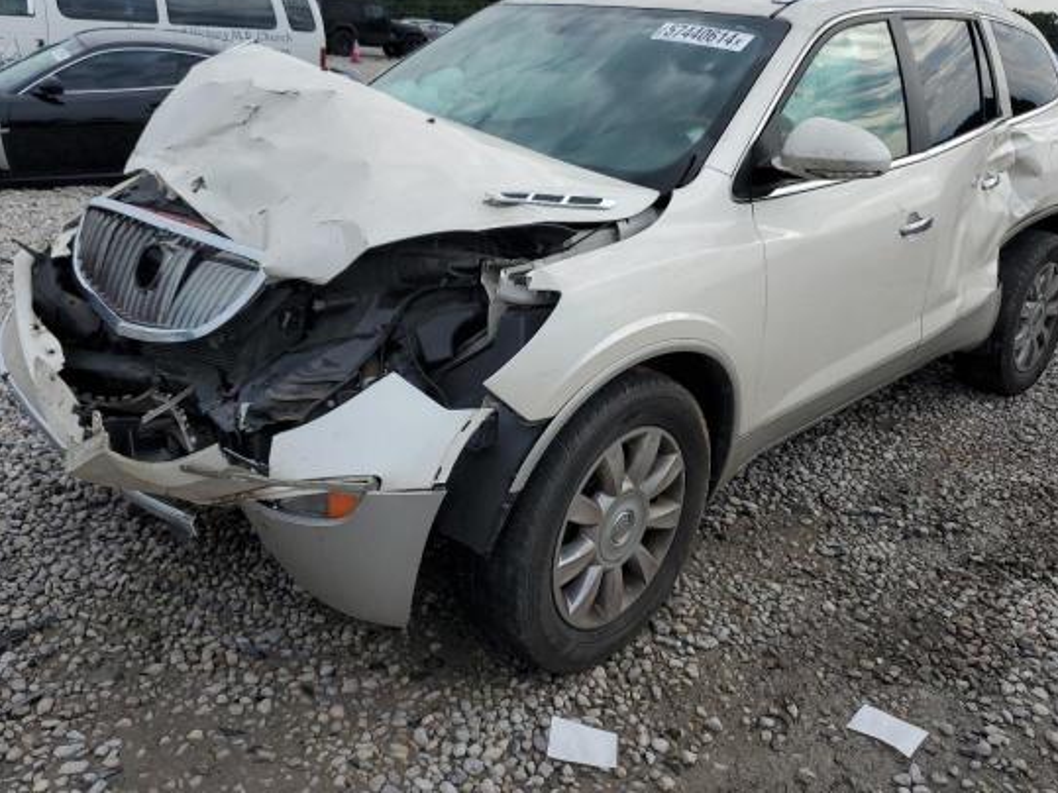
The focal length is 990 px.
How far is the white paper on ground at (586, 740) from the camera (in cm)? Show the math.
Endpoints: (547, 736), (618, 752)
True size ≈ 18.3 cm
Apparent size = √((618 − 547)² + (752 − 736)²) = 73 px
Depth = focal length × true size / apparent size = 990 × 18.3 / 73 = 248.2 cm
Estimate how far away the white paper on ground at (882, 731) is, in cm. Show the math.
Endpoints: (854, 713), (921, 746)
True size ≈ 19.8 cm
Apparent size = √((921 − 854)² + (746 − 713)²) = 75 px
Depth = focal length × true size / apparent size = 990 × 19.8 / 75 = 261.4 cm
